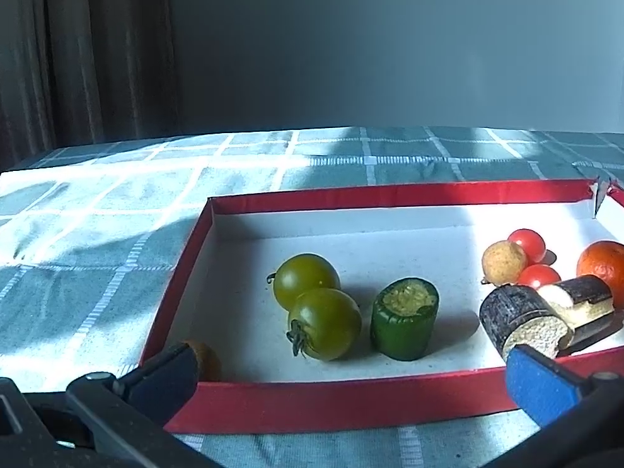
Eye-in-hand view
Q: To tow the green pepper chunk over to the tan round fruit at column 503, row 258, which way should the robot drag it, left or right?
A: right
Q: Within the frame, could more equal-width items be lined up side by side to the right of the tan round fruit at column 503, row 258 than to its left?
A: no
